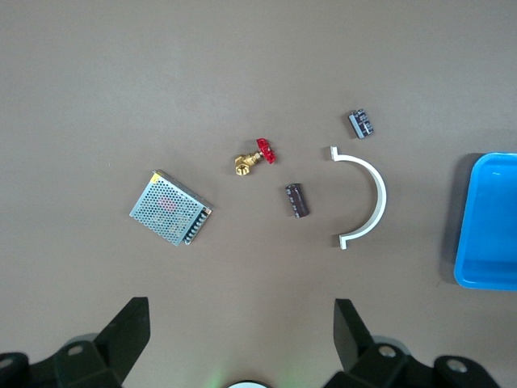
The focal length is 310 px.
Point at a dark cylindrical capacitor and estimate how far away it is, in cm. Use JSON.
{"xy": [295, 194], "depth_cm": 59.2}
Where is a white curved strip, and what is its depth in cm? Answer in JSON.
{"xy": [377, 213], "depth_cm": 59.5}
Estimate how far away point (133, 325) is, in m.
0.133
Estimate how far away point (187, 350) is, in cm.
69.1
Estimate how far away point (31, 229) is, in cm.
64.6
